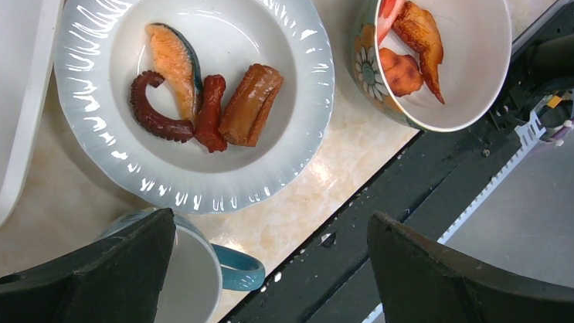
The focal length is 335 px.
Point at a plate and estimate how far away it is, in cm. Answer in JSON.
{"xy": [298, 123], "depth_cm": 28.4}
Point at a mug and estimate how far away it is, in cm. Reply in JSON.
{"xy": [183, 293], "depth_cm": 21.2}
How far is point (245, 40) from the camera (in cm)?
28.8
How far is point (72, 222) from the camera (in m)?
0.266
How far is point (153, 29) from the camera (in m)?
0.254
